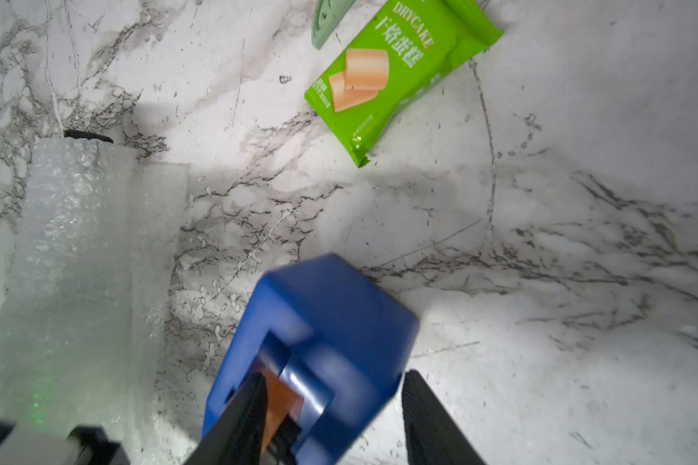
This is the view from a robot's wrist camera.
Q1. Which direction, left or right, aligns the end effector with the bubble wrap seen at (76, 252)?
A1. Left.

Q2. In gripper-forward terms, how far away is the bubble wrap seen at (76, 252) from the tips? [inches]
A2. 4.6 in.

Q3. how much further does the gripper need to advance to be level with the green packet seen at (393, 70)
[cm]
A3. 8.4 cm.

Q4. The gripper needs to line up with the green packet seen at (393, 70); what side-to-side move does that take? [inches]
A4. 1.1 in to the right.

